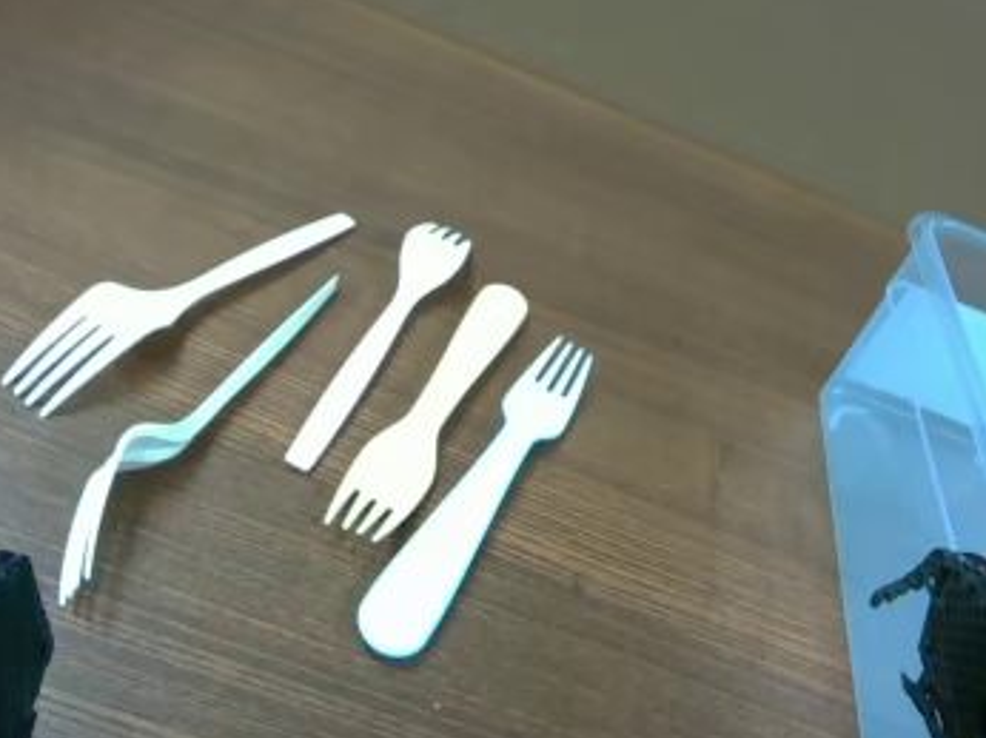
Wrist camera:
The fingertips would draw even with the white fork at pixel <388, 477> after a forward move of 18 centimeters.
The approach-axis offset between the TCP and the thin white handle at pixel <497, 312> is 28 centimeters.
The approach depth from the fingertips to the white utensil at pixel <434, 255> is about 30 centimeters.
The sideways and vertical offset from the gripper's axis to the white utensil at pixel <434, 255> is 2 centimeters left and 10 centimeters down.
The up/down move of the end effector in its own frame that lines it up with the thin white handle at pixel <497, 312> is 12 centimeters down.
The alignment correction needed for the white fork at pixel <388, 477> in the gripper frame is 3 centimeters left and 13 centimeters down.
